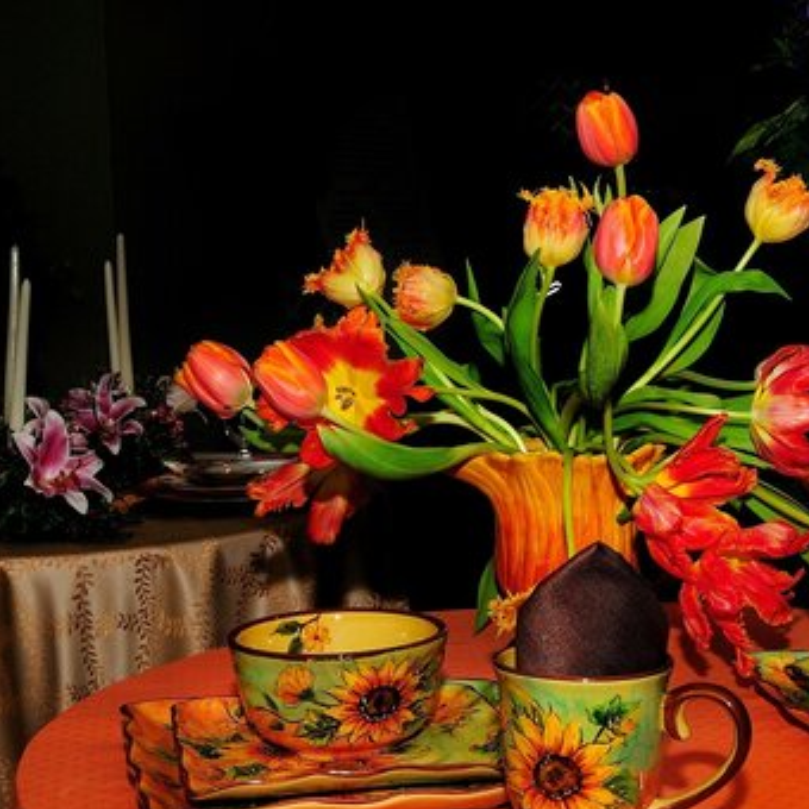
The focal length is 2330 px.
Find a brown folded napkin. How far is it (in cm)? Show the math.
Position in the image: (593, 619)
Opposite edges: (517, 634), (665, 610)
Span in the image = sqrt((665 - 517)^2 + (634 - 610)^2) = 150 px
Real span ≈ 9.4 cm
Depth = focal length * real span / span in the image = 2330 * 9.4 / 150 = 146.0 cm
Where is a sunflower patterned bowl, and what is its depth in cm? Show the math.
Position in the image: (339, 679)
Opposite edges: (236, 684), (441, 672)
Span in the image = sqrt((441 - 236)^2 + (684 - 672)^2) = 205 px
Real span ≈ 13.6 cm
Depth = focal length * real span / span in the image = 2330 * 13.6 / 205 = 154.6 cm
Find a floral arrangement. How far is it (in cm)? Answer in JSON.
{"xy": [591, 412], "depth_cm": 185.4}
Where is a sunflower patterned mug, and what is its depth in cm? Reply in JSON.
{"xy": [598, 772], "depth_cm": 137.7}
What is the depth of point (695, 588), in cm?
163.4
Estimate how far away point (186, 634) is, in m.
2.742
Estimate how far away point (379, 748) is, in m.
1.565
